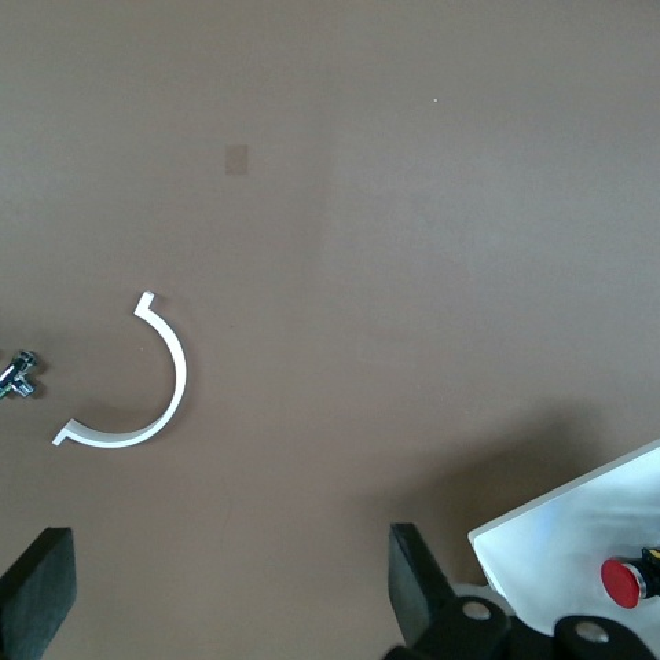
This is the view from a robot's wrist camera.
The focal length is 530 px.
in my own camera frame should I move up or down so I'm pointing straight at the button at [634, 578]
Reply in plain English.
Per the wrist feed, pointing the jaws at the button at [634, 578] needs a move down.
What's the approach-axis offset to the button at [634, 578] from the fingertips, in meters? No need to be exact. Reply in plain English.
Moving straight along its axis, the tool tip reaches the level of the button at [634, 578] after 0.27 m.
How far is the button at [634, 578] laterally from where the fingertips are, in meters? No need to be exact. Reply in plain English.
Compared with the fingertips, the button at [634, 578] sits off to the side by 0.32 m right.
